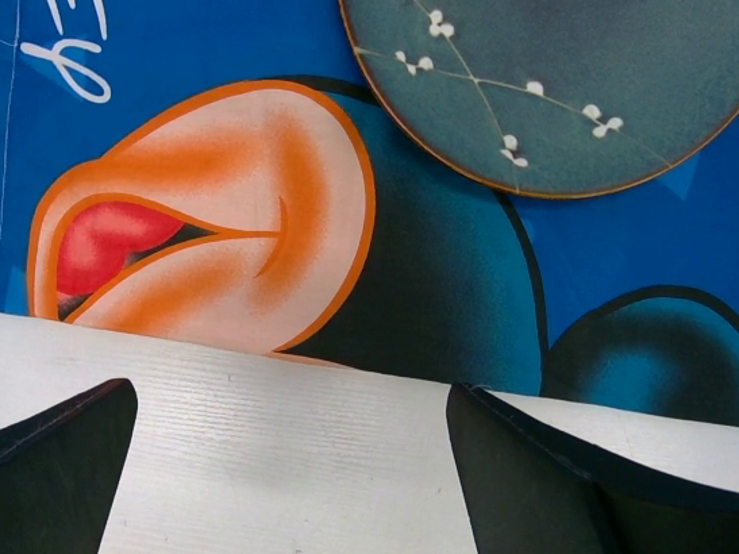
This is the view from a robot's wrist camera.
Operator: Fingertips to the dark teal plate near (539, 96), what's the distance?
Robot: 20.9 centimetres
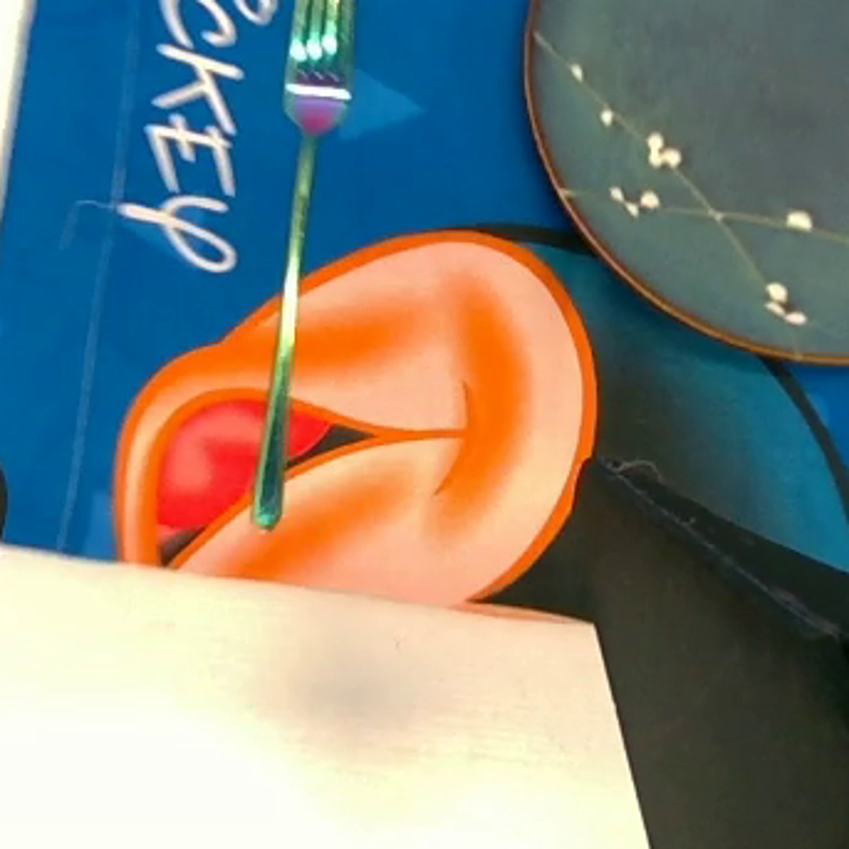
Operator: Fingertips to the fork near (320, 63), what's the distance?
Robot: 26.0 centimetres
